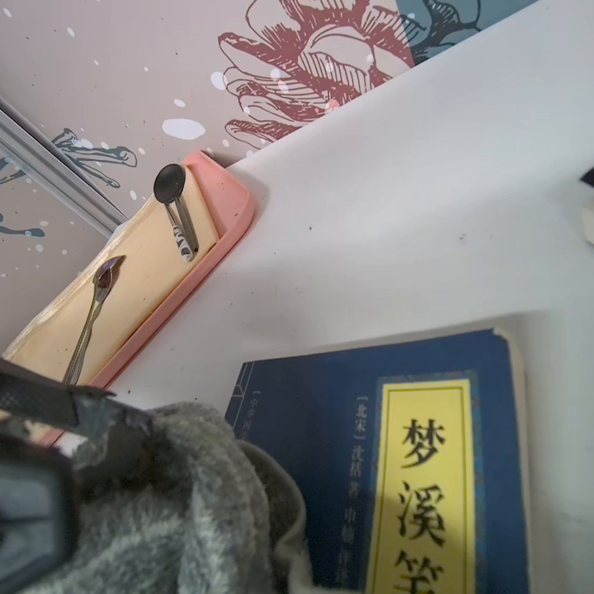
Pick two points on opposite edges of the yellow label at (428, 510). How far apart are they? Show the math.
True size ~ 2.5 cm
Edges: (374, 510), (475, 510)
Apparent size = 475 - 374 = 101 px
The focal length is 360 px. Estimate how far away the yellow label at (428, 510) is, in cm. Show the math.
Depth = focal length * true size / apparent size = 360 * 2.5 / 101 = 8.9 cm
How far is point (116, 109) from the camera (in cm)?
41.6
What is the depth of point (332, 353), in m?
0.142
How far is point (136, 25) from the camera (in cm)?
32.1
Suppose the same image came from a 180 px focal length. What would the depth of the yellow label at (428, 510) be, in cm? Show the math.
Depth = focal length * true size / apparent size = 180 * 2.5 / 101 = 4.5 cm
